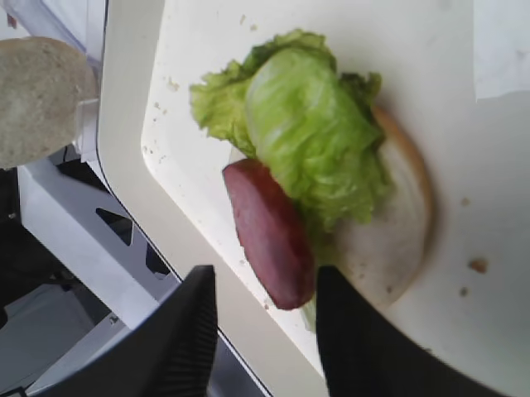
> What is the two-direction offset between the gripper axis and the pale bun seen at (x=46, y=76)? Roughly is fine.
It's 5 inches left and 2 inches up in the gripper's frame.
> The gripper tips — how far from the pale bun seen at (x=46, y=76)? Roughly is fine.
Around 8 inches, I'd say.
